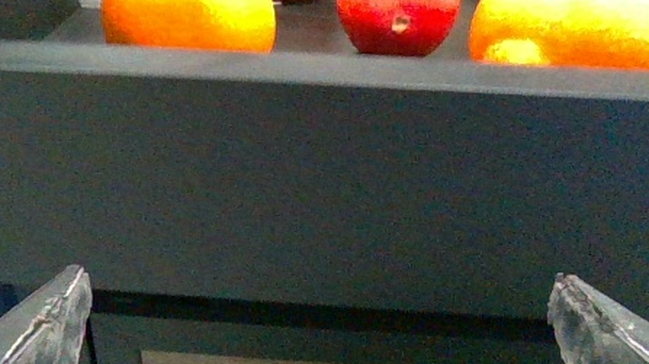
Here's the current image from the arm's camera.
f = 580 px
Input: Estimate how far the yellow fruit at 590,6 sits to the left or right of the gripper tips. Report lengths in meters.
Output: 0.128 meters to the right
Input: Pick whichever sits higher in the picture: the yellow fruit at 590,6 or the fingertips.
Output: The yellow fruit at 590,6
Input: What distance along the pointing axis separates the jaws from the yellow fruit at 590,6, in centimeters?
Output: About 16.7 centimeters
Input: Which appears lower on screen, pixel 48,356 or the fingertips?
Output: Pixel 48,356
